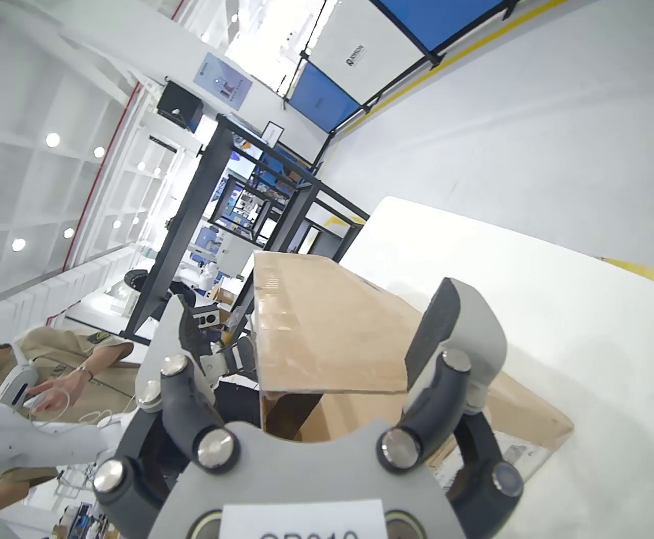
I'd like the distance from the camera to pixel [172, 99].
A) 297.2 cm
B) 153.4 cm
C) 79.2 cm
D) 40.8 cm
A)

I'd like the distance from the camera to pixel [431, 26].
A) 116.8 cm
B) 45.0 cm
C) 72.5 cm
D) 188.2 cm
D)

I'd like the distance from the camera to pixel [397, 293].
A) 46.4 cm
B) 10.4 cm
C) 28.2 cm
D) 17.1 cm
A)

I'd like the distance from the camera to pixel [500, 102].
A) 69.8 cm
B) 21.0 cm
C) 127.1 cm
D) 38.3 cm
C)

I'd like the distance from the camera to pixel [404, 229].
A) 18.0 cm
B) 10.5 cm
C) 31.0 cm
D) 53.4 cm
D)

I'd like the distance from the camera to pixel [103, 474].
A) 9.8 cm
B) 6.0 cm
B)

